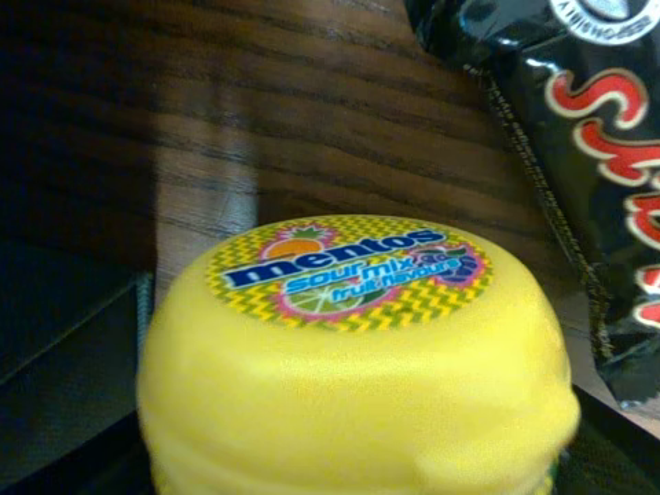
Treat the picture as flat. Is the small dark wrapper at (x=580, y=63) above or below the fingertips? above
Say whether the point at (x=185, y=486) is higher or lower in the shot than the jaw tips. lower
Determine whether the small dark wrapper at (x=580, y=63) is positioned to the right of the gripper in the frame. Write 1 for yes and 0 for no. 1
